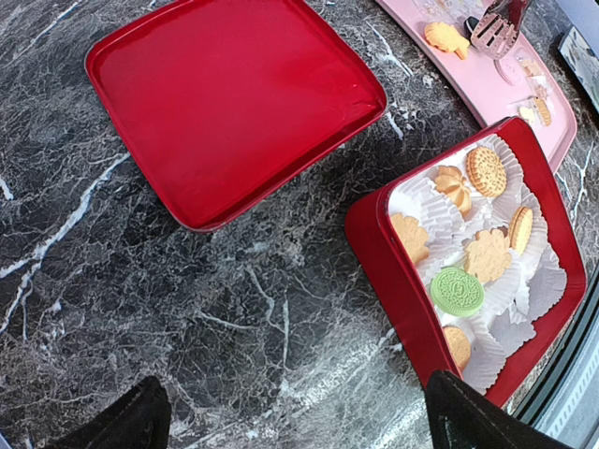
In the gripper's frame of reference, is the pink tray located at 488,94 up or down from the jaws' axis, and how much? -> Up 4.0 inches
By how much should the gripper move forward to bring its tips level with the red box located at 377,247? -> 4.1 inches
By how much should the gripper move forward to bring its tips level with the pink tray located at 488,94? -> 10.0 inches
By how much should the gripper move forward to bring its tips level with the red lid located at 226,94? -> 7.0 inches
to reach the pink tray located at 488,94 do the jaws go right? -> Yes
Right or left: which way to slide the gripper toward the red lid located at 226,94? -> Left
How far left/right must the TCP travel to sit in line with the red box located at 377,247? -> Right 1.9 inches
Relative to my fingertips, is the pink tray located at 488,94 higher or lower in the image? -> Higher
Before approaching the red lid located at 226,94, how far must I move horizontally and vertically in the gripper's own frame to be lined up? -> Left 2.0 inches, up 3.4 inches
